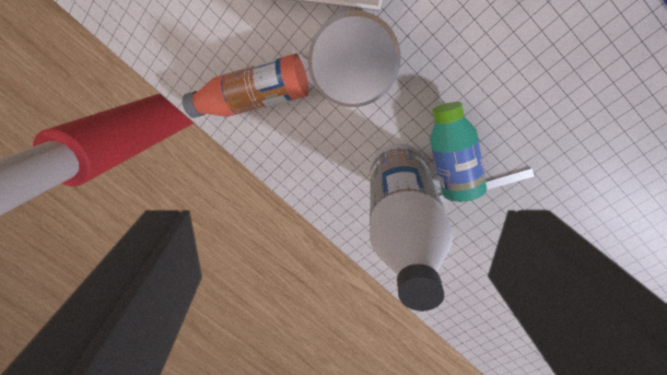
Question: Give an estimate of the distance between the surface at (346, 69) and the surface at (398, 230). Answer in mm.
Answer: 133

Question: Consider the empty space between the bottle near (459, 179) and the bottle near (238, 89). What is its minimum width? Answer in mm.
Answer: 136

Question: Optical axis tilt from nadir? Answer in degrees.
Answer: 29

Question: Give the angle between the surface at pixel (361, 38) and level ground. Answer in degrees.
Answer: 0

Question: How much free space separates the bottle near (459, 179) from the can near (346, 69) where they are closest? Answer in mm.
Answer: 64

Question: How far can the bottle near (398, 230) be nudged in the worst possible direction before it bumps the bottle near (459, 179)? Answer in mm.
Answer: 8

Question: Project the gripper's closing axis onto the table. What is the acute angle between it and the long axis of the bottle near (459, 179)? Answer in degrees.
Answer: 70

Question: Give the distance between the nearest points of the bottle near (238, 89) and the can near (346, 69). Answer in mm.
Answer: 27

